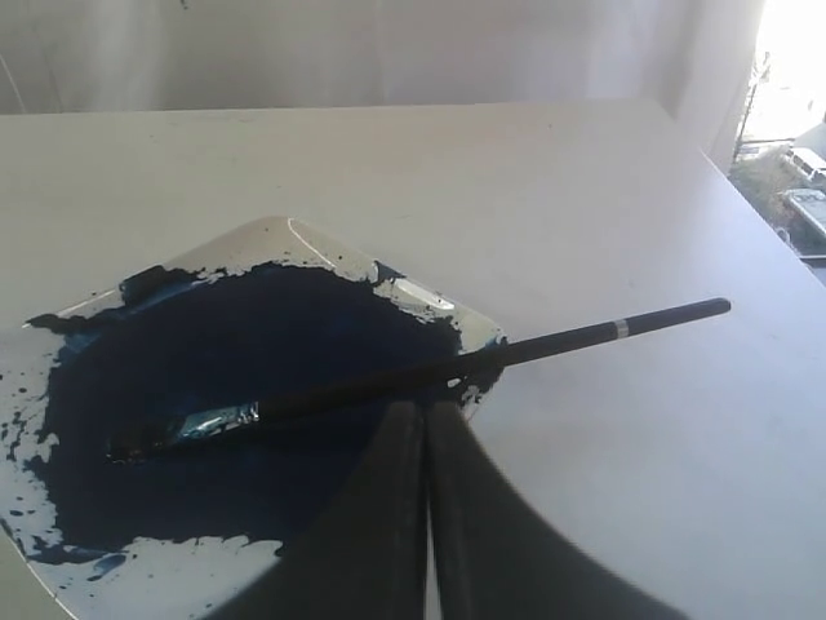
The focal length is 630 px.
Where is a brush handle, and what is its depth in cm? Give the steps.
Position in the image: (382, 384)
Edges: (259, 414), (727, 299)
Size in pixels = √((727 - 259)² + (414 - 299)²) = 482 px
Actual size ≈ 23.9 cm
Distance from the camera = focal length × actual size / size in pixels = 630 × 23.9 / 482 = 31.2 cm
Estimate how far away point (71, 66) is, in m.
0.79
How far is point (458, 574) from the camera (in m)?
0.07
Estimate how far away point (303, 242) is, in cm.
44.3
